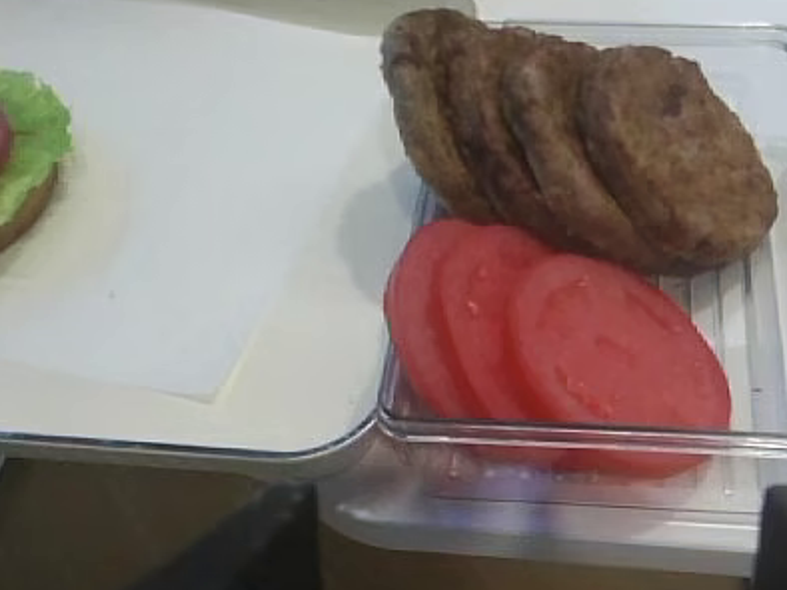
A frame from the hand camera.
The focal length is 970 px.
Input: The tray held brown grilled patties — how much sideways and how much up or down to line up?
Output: 12 millimetres to the right; 17 millimetres up.
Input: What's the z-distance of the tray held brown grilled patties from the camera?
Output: Approximately 324 millimetres.
